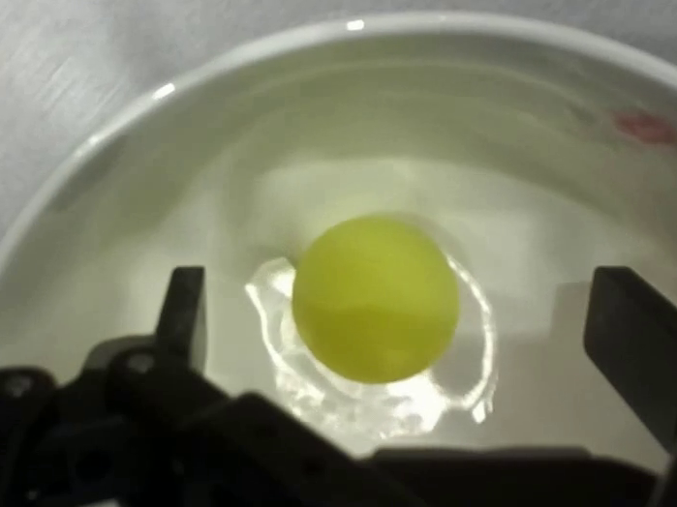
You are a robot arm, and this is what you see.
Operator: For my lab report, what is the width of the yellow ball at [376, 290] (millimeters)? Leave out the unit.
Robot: 38
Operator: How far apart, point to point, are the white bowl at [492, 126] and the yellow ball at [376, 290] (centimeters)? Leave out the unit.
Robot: 4.4
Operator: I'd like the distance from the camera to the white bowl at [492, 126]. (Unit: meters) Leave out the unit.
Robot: 0.152
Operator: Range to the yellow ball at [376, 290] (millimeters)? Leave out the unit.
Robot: 159
